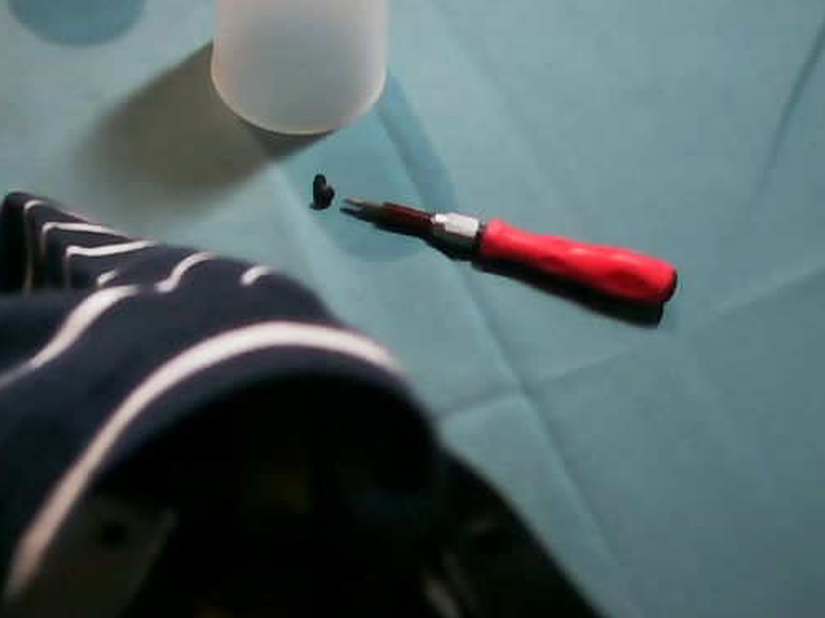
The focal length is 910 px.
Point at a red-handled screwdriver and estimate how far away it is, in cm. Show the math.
Location: (612, 270)
Endpoints: (346, 201), (674, 288)
Size in the image = sqrt((674 - 346)^2 + (288 - 201)^2) = 339 px
Physical size ≈ 14.3 cm
Distance from the camera = focal length * physical size / size in the image = 910 * 14.3 / 339 = 38.4 cm
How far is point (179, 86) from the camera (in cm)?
42.8
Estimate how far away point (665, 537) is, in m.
0.34
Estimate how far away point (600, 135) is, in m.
0.42
